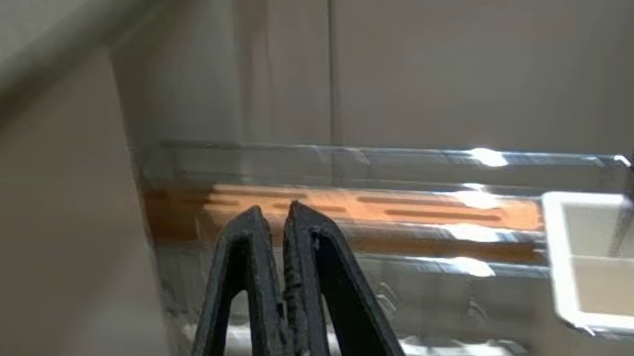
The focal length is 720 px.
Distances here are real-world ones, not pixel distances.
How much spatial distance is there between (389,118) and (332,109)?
61 millimetres

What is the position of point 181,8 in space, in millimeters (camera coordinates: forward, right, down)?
(677, -129, -157)

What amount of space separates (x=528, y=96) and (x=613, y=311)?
0.943 feet

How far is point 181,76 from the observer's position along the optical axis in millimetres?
714

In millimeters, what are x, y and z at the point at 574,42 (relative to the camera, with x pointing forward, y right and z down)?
(743, 240, -127)

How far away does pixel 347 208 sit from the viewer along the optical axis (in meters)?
0.610

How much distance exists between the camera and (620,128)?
78.0 cm

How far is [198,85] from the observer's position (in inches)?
28.28

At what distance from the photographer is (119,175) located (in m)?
0.439

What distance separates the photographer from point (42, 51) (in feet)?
0.998

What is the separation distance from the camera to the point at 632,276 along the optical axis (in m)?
0.561

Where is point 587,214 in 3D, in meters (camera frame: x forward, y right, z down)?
(0.612, 0.214, 0.032)

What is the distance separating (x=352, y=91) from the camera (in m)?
0.795

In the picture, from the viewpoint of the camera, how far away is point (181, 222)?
2.059 ft
